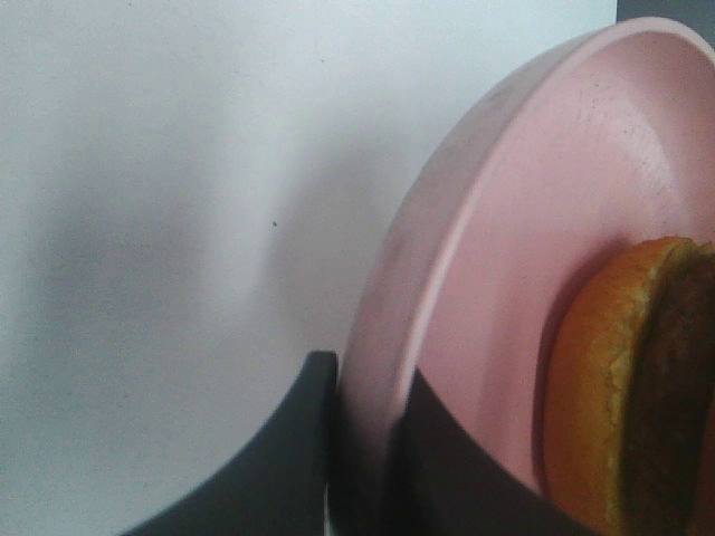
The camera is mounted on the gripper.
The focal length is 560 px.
Q: need distance the burger at pixel (x=631, y=385) to the pink plate at pixel (x=503, y=257)
A: A straight line from the burger at pixel (x=631, y=385) to the pink plate at pixel (x=503, y=257) would be 4.6 centimetres long.
Q: Tell me the distance between the spot at (x=705, y=423) and the spot at (x=226, y=142).
A: The Euclidean distance from the spot at (x=705, y=423) to the spot at (x=226, y=142) measures 16.0 centimetres.
Q: Depth reading at the pink plate at pixel (x=503, y=257)?
A: The estimated depth of the pink plate at pixel (x=503, y=257) from the camera is 14.7 centimetres.
Q: Range to the spot at (x=99, y=315)?
A: Looking through the camera, the spot at (x=99, y=315) is about 16.1 centimetres away.
